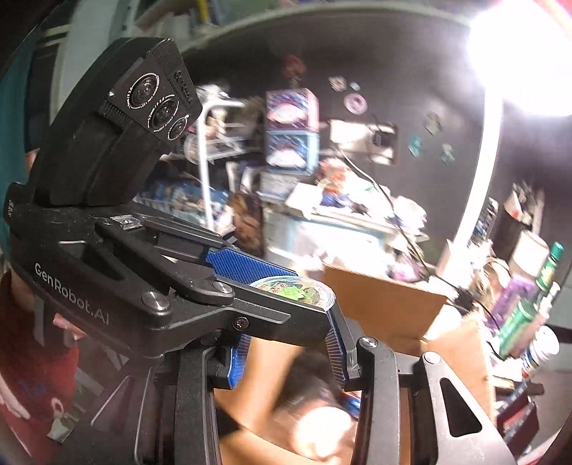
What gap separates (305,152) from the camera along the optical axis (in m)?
0.413

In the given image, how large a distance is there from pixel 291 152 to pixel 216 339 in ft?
1.331

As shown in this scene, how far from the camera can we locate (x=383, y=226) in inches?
14.11

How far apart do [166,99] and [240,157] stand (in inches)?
20.93

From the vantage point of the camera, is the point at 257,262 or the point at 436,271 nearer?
the point at 257,262

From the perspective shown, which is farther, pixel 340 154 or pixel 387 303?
pixel 340 154

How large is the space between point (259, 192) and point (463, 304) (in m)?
0.492

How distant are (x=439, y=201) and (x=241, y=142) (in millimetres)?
512

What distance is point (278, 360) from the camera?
0.181 meters

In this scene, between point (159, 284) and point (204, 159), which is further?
point (204, 159)

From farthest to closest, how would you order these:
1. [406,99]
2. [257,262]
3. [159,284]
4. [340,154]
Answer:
[340,154], [406,99], [257,262], [159,284]

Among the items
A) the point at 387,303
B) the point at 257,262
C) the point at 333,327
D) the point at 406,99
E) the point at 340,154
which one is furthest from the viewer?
the point at 340,154

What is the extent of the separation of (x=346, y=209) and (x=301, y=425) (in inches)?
13.80

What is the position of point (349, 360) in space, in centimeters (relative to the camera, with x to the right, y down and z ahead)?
(2.3, 4.3, 7.0)

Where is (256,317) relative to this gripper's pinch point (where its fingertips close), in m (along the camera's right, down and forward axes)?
(-0.011, -0.011, -0.056)

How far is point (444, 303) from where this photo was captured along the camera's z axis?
0.162 m

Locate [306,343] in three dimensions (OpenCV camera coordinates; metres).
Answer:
(0.009, 0.044, 0.090)

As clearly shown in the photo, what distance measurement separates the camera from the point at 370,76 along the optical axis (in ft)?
1.238

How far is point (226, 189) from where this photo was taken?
1.911 feet

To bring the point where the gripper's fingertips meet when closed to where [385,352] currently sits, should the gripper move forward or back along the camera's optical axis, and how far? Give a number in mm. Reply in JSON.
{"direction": "back", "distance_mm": 60}

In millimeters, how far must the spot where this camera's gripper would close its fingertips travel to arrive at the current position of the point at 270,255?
298

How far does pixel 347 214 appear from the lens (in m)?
0.390

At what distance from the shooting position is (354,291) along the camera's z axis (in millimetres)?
204

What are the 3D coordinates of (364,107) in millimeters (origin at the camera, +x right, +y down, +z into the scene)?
(187, -321, 426)

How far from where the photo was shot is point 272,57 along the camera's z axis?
408 mm

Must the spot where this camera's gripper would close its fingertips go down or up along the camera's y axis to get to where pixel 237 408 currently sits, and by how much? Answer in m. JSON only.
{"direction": "down", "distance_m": 0.081}

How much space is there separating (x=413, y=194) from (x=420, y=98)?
0.780 feet
